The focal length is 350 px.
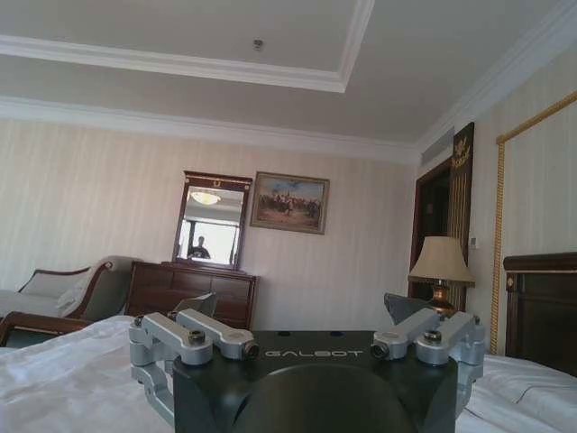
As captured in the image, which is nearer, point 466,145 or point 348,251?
point 466,145

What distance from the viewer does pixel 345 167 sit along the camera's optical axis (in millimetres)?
3888

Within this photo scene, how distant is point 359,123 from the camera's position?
138.75 inches

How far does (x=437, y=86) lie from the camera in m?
2.72

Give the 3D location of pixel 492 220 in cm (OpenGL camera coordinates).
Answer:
(134.9, -0.7, -227.5)

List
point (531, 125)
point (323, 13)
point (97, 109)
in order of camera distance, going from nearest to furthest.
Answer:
1. point (531, 125)
2. point (323, 13)
3. point (97, 109)

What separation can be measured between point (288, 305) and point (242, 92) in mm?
2135

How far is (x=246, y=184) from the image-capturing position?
3810 mm

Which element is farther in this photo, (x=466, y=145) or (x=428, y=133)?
(x=428, y=133)

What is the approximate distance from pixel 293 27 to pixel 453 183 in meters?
1.73

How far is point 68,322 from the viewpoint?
1.79 meters

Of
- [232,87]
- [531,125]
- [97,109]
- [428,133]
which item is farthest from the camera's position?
[97,109]

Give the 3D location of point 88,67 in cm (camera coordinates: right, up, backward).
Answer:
(-170.9, 133.1, -305.6)

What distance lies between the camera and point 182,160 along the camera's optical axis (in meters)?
3.91

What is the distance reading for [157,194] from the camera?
385.3 cm

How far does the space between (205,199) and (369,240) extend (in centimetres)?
180.8

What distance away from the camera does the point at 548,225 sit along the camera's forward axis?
1.77m

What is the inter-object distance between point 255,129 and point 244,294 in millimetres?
1819

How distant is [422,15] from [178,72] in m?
1.95

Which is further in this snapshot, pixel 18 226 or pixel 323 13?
pixel 18 226

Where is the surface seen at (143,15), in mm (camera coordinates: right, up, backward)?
(-991, 1436, -2465)

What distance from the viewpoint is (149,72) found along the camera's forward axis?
3.00 meters

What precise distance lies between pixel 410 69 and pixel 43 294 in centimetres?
395.4
